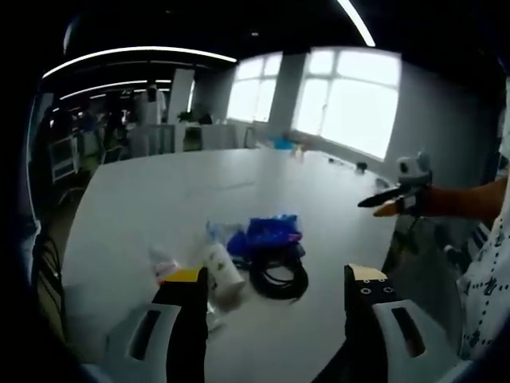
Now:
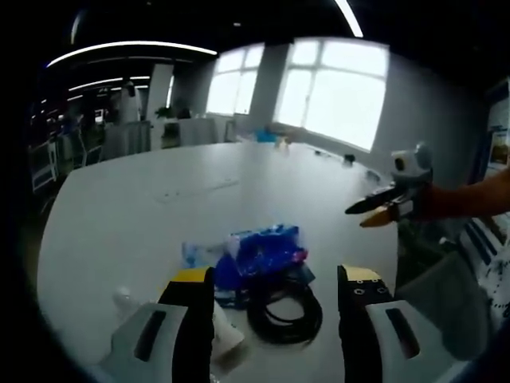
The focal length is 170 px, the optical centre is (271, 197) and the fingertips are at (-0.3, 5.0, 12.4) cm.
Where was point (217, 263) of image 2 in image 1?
[231, 238]
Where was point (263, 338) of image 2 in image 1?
[260, 293]
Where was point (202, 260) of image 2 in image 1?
[220, 235]
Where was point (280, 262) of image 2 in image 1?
[279, 240]
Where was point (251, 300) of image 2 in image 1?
[253, 263]
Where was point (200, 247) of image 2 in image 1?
[220, 225]
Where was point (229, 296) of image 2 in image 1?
[237, 259]
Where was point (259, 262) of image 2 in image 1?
[263, 238]
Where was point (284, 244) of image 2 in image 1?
[285, 228]
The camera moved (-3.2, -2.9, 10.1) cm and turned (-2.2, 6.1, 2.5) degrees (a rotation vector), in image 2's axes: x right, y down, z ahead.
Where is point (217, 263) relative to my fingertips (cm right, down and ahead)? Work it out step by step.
Match in image 1: (231, 238)
Lens distortion: too large to triangulate
Depth by eye ≈ 26.0 cm
Right of the camera ≈ -9.2 cm
Down from the camera ≈ 11.2 cm
Offset = (right, down, depth) − fingertips = (-9.2, 11.2, 26.0) − (-0.3, 5.0, 12.4) = (-8.9, 6.2, 13.6) cm
If I closed now, would that point be between the fingertips? no
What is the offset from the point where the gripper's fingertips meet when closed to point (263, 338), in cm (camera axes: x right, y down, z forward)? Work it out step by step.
Match in image 1: (260, 293)
Lens distortion: too large to triangulate
Depth by eye ≈ 16.9 cm
Right of the camera ≈ -1.1 cm
Down from the camera ≈ 18.9 cm
Offset = (right, down, depth) − fingertips = (-1.1, 18.9, 16.9) − (-0.3, 5.0, 12.4) = (-0.8, 13.9, 4.5) cm
If I closed now, would that point be between the fingertips? no
